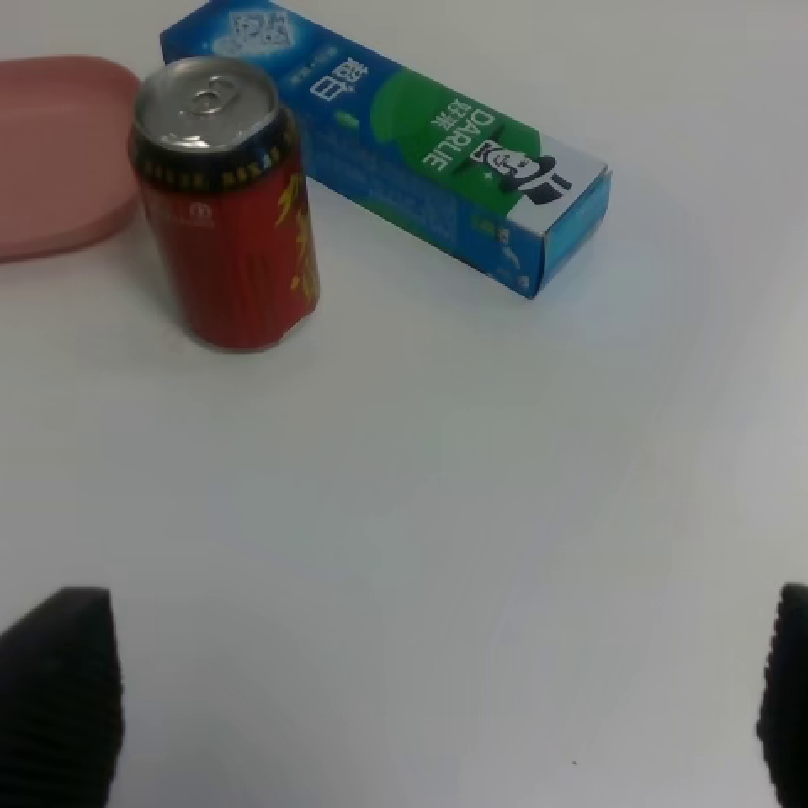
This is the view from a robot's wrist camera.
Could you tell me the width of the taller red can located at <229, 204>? 2.6 in
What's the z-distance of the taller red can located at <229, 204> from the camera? 15.4 in
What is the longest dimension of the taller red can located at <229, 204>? 4.9 in
